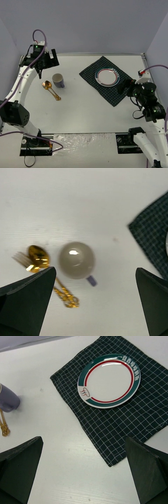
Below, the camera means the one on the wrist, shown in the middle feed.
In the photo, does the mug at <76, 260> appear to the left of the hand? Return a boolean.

true

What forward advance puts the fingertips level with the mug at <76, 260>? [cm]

10.1cm

